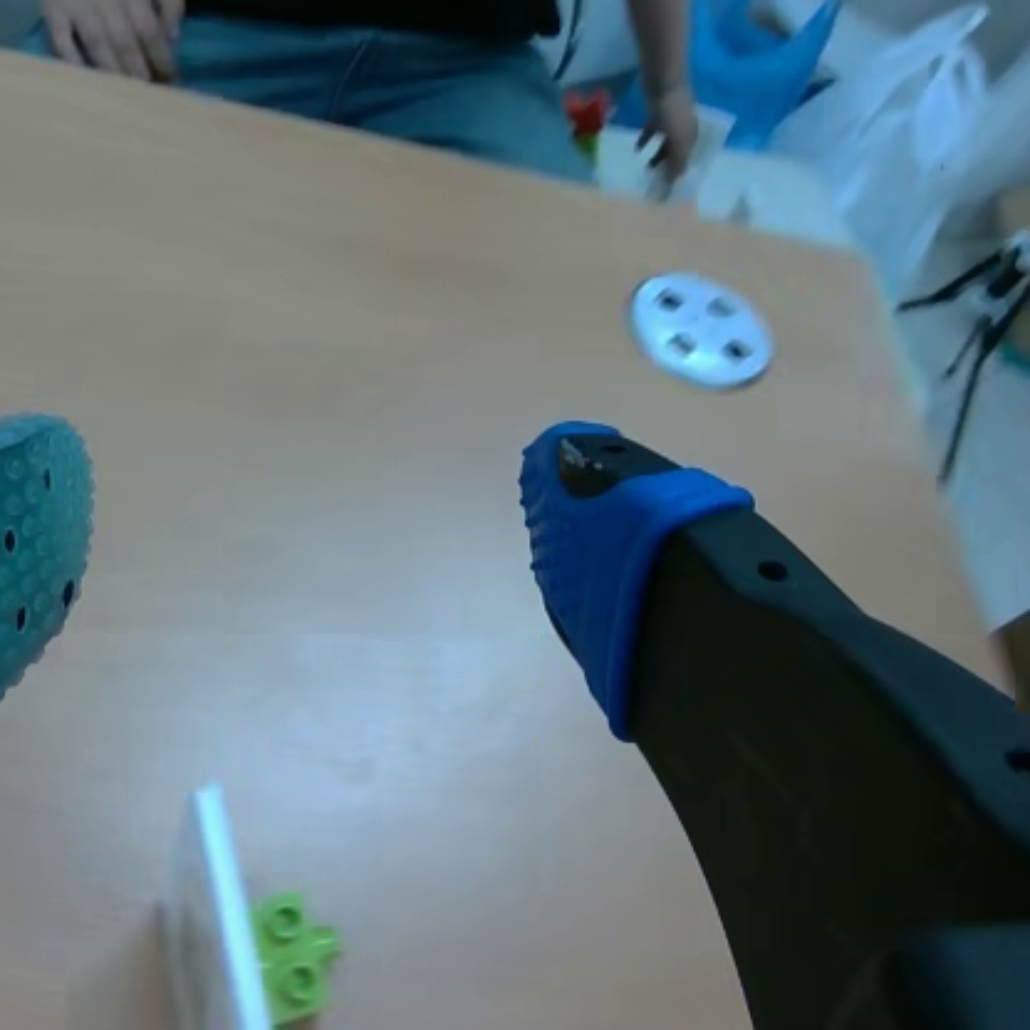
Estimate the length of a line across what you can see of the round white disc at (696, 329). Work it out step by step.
Actual span ≈ 7.9 cm
Endpoints: (632, 302), (769, 360)
Apparent span = √((769 − 632)² + (360 − 302)²) = 149 px
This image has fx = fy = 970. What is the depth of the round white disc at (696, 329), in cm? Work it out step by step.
Depth = focal length × actual span / apparent span = 970 × 7.9 / 149 = 51.4 cm
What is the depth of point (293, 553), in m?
0.376
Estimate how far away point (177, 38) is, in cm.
79.7
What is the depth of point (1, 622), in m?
0.122
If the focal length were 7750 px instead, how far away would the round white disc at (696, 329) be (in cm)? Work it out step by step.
Depth = focal length × actual span / apparent span = 7750 × 7.9 / 149 = 410.9 cm
